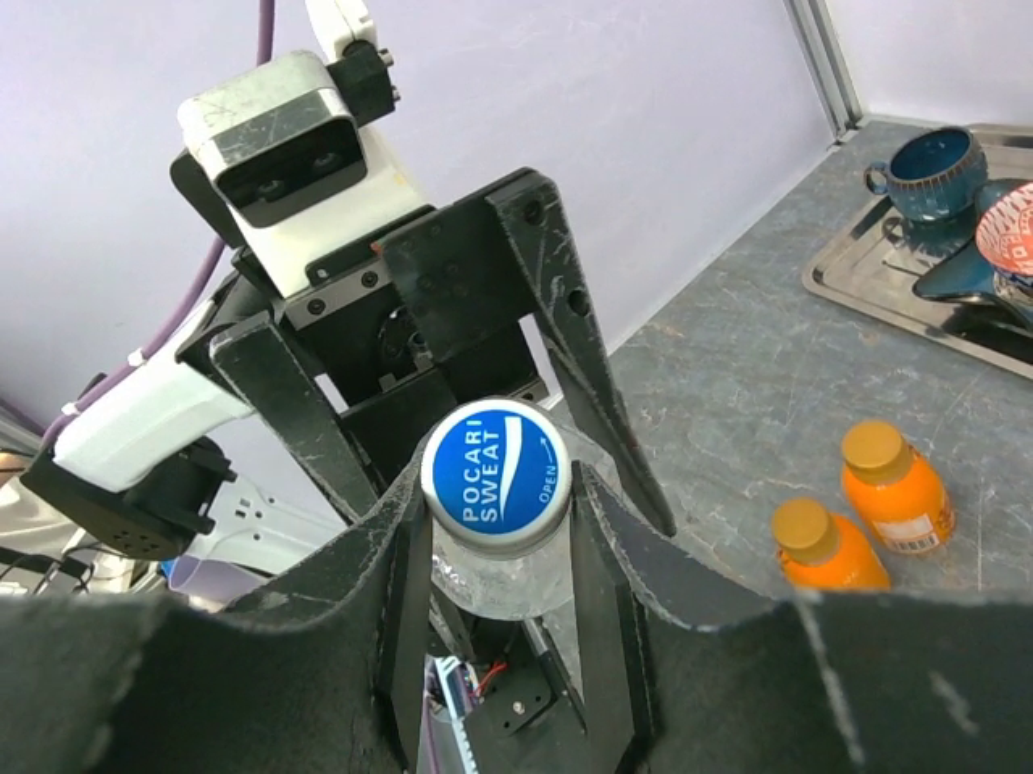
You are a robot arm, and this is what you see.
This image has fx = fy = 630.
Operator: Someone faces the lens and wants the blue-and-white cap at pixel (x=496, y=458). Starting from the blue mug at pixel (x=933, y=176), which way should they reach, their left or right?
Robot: right
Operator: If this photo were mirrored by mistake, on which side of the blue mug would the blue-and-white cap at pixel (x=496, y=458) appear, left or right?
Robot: right
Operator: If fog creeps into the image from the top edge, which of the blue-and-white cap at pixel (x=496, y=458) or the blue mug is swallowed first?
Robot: the blue mug
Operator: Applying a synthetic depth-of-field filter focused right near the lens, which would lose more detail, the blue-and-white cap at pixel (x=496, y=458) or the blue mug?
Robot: the blue mug
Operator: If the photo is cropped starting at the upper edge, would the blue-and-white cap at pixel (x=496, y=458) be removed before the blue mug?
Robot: no
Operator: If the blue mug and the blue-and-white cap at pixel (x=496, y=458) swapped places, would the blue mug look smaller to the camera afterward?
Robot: no
